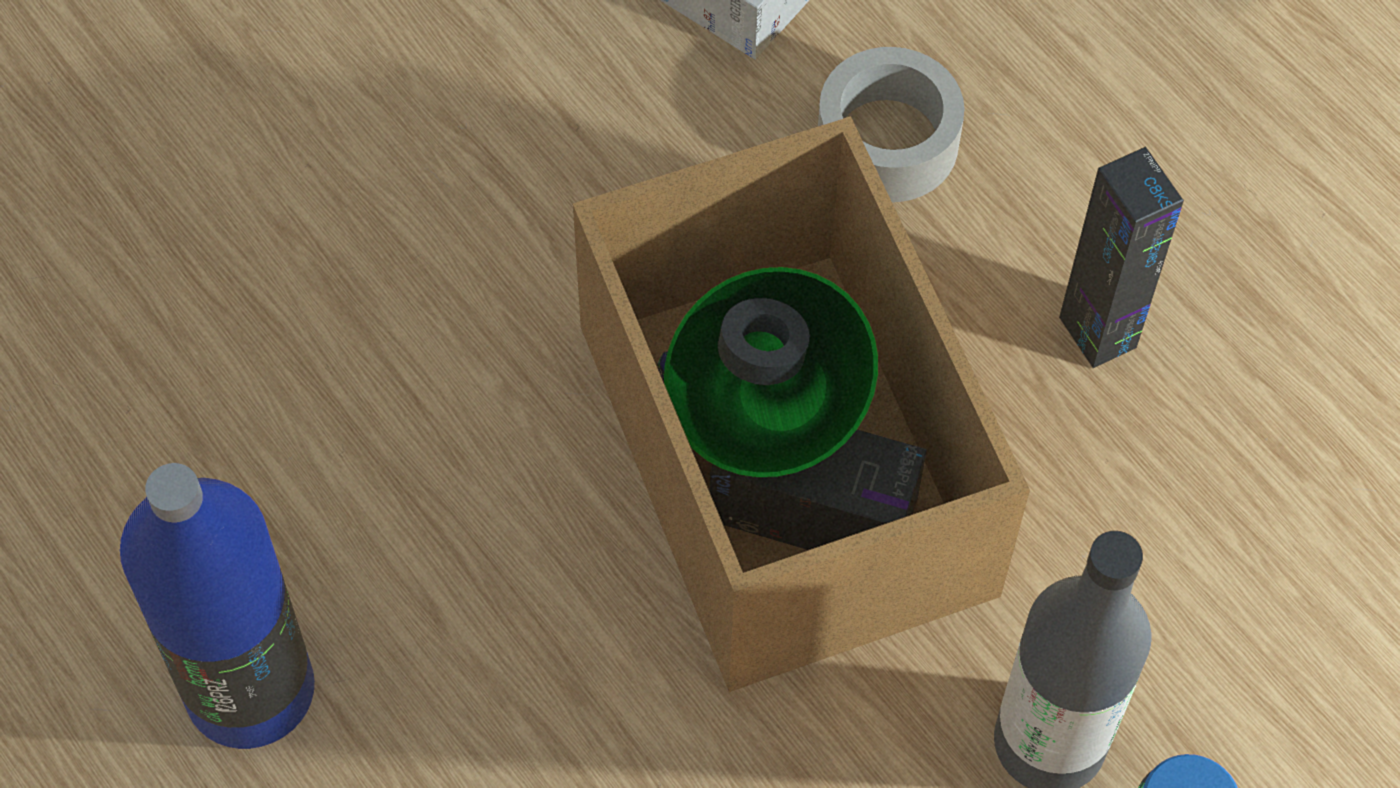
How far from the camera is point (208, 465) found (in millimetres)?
1867

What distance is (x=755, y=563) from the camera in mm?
1832

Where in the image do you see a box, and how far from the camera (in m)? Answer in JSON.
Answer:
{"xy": [1120, 256], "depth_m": 1.777}

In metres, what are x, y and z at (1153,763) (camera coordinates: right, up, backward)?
(0.302, -0.246, -1.770)

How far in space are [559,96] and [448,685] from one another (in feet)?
1.579

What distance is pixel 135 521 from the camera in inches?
61.57

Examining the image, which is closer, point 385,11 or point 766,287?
point 766,287

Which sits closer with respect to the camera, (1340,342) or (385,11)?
(1340,342)

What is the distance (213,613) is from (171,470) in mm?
102

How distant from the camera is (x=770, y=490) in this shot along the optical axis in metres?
1.773

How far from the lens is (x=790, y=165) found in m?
1.812

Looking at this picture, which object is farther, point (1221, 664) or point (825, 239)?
point (825, 239)

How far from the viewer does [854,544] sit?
1656mm

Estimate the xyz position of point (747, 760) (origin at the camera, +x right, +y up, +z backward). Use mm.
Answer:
(32, -244, -1769)

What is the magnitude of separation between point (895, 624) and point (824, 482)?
11.1cm

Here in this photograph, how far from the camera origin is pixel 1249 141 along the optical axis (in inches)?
78.76

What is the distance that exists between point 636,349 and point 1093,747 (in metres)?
0.387

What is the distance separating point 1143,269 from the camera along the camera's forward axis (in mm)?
1801
